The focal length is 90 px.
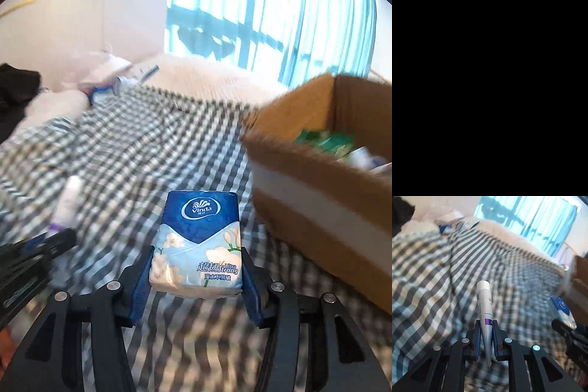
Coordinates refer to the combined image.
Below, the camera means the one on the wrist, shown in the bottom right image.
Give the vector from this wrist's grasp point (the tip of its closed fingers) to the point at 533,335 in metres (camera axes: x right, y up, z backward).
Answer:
(0.090, -0.036, -0.022)

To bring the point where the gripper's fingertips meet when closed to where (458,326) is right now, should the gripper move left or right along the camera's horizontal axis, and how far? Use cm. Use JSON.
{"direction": "left", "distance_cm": 4.1}

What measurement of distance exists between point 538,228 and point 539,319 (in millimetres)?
2277

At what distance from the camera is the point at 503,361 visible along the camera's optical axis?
0.353 ft

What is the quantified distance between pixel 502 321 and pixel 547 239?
225.9 cm

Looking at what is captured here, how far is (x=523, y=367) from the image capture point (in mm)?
45

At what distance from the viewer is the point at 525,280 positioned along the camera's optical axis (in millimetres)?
267

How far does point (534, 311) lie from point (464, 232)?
1.120ft

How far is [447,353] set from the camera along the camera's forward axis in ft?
0.196

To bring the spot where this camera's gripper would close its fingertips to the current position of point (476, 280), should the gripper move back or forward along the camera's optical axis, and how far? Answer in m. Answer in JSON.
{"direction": "forward", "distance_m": 0.059}

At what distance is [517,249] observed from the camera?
354mm

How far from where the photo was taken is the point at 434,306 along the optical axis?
0.301 ft

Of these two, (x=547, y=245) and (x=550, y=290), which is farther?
(x=547, y=245)

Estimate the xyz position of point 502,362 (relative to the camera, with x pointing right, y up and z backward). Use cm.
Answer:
(2.0, -9.8, -10.7)

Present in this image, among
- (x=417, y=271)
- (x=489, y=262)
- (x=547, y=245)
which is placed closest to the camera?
(x=417, y=271)

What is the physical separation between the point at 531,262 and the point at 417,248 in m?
0.378

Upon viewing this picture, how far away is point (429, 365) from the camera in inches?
1.74

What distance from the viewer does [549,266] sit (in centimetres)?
32.8

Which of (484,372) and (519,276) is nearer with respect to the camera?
(484,372)

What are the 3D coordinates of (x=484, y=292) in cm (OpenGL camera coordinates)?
(-0.6, 0.2, -11.2)

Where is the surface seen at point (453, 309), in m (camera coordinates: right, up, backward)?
(-0.056, -0.024, -0.136)

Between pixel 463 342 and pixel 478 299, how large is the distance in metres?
0.054

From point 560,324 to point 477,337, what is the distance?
12.5cm

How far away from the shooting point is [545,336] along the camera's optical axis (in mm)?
156

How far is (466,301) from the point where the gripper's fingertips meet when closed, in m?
0.049

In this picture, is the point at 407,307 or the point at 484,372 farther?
the point at 484,372

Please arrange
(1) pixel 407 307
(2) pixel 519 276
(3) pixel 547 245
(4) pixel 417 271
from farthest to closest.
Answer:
(3) pixel 547 245 → (2) pixel 519 276 → (4) pixel 417 271 → (1) pixel 407 307
